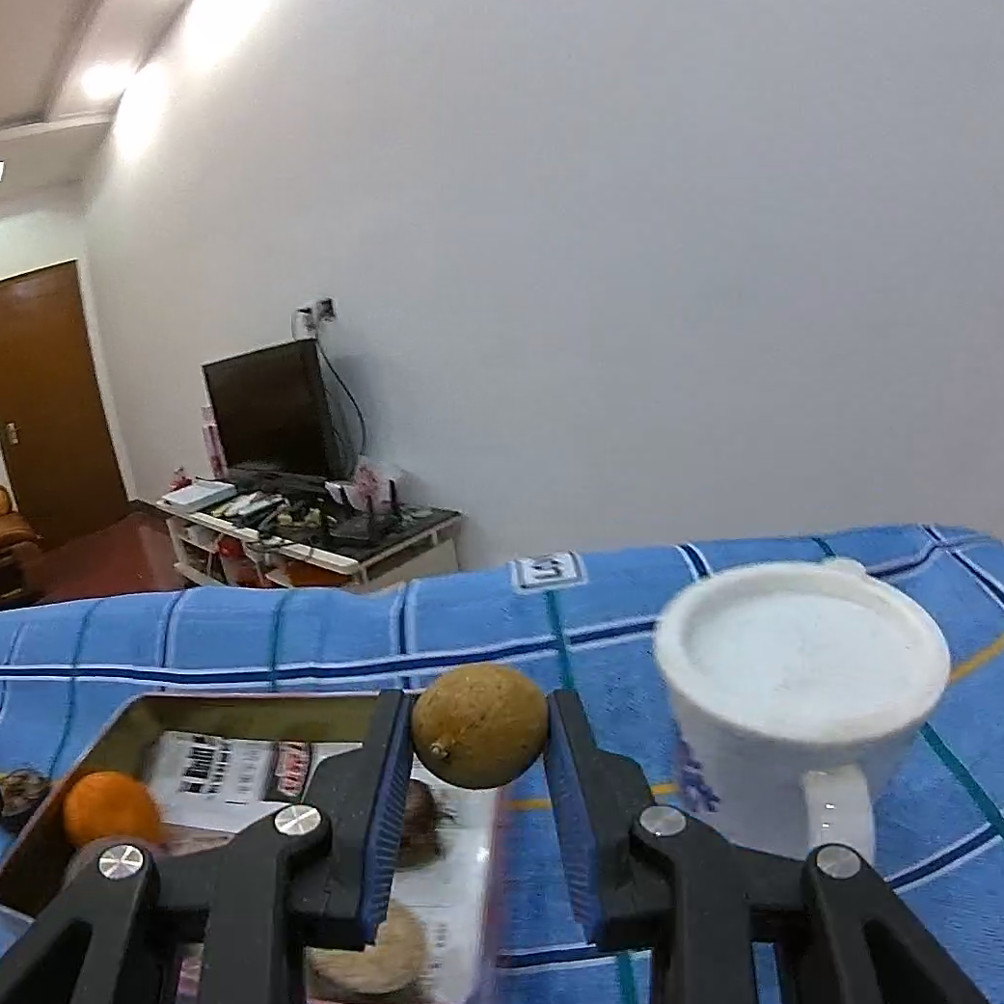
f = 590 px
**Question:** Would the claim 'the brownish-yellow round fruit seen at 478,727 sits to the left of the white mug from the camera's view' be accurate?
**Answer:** yes

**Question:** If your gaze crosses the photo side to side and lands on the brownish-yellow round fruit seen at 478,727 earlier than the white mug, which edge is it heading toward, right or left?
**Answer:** right

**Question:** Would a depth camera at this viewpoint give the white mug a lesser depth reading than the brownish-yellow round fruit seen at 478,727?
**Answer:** no

